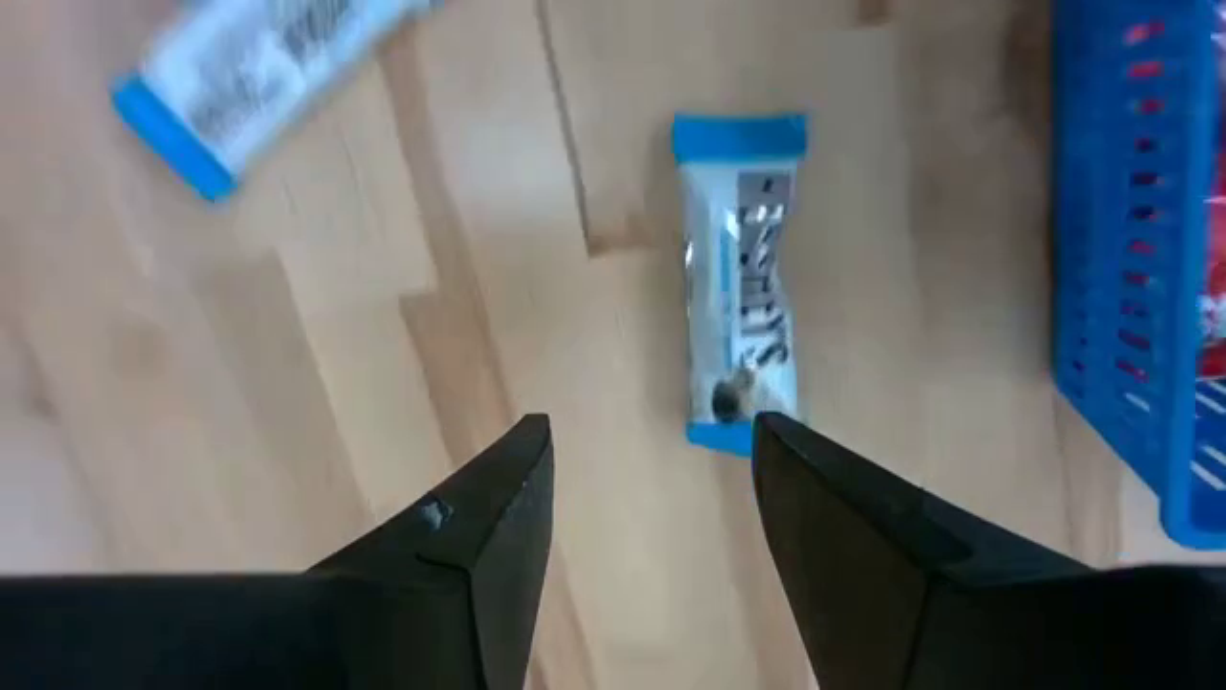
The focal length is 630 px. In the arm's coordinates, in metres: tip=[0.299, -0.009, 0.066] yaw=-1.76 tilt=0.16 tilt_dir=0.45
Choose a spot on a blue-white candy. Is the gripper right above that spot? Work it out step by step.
Blue-white candy: pixel (742, 288)
Going straight down, the gripper lands at: (672, 351)
Gap right in the image ≈ 0.017 m
Gap up in the image ≈ 0.021 m
Image right, in the arm's axes = (cos(yaw), sin(yaw)) = (cos(-1.76), sin(-1.76)) = (-0.188, -0.982)
Image up, in the arm's axes = (-sin(yaw), cos(yaw)) = (0.982, -0.188)
Move = gap right × image right + gap up × image up = 0.017 × (-0.188, -0.982) + 0.021 × (0.982, -0.188) = (0.017, -0.021) m
Target = tip + move = (0.299, -0.009) + (0.017, -0.021) = (0.316, -0.030) m
Length of the move = √(0.017² + (-0.021)²) = 0.027 m
Lined up (within 0.02 m)? 0.027 ≥ 0.02, so no
